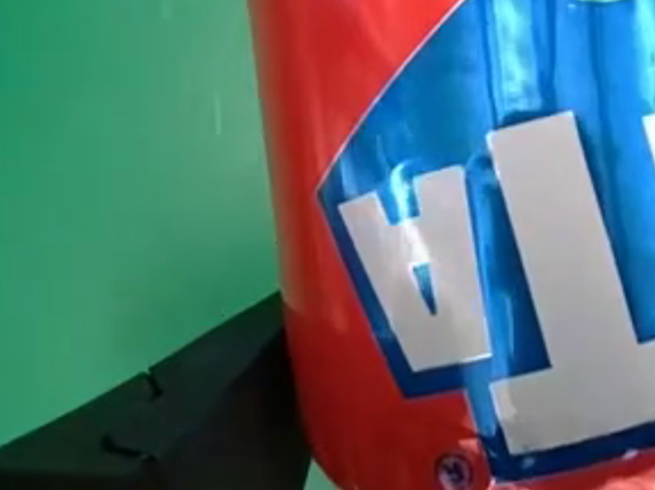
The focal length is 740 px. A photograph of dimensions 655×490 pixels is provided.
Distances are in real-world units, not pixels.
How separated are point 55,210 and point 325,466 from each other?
0.086 m

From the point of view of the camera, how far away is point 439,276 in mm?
69

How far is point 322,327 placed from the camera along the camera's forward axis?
7.8 centimetres

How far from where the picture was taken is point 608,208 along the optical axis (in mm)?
64

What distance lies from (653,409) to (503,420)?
0.014 meters

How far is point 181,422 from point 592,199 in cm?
4.2

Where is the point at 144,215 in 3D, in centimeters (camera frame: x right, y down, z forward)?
(-3.3, -0.6, 14.6)

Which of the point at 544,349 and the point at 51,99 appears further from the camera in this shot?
the point at 51,99

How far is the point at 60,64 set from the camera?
0.478ft

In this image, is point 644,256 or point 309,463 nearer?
point 644,256

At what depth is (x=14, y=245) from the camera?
14.9 cm

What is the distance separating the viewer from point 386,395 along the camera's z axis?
0.073 meters

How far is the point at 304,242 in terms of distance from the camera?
78 mm

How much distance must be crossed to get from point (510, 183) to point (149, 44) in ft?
0.320

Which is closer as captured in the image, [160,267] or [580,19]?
[580,19]

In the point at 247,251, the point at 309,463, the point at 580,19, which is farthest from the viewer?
the point at 247,251

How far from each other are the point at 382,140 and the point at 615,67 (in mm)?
23

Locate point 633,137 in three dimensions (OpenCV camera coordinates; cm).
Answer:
(2.8, -1.0, 6.3)

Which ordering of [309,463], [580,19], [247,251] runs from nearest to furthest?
[580,19] → [309,463] → [247,251]

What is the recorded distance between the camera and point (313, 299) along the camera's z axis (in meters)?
0.079

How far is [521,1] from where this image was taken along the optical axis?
0.209 feet

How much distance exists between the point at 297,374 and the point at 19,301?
8.3 centimetres

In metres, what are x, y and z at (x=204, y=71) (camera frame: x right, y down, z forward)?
(-0.022, -0.032, 0.143)
